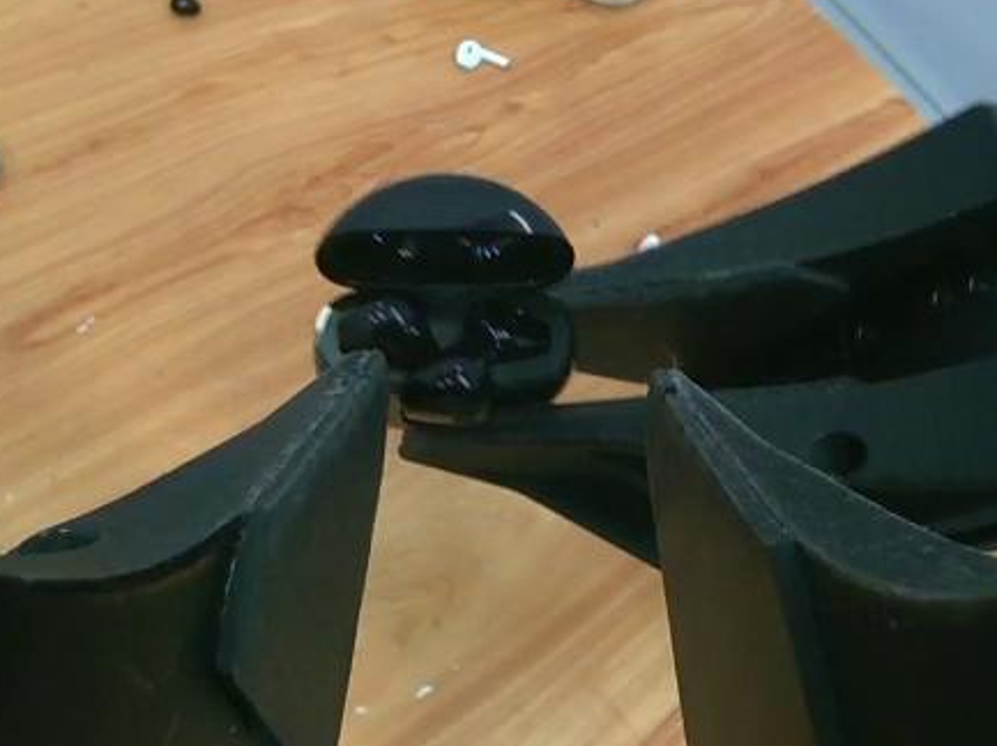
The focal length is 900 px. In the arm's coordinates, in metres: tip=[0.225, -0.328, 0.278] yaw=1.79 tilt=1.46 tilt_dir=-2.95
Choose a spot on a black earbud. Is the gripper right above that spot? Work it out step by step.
Black earbud: pixel (385, 323)
Spot straight below the gripper: (486, 425)
Gap right in the picture: about -0.021 m
Gap up in the picture: about 0.013 m
Picture right, in the arm's axes = (cos(yaw), sin(yaw)) = (cos(1.79), sin(1.79)) = (-0.217, 0.976)
Picture up, in the arm's axes = (-sin(yaw), cos(yaw)) = (-0.976, -0.217)
Move = gap right * picture right + gap up * picture up = -0.021 * (-0.217, 0.976) + 0.013 * (-0.976, -0.217) = (-0.008, -0.023) m
Goal = tip + move = (0.225, -0.328) + (-0.008, -0.023) = (0.217, -0.351) m
Distance to move = sqrt((-0.008)^2 + (-0.023)^2) = 0.024 m
Lined up (within 0.02 m)? 0.024 >= 0.02, so no
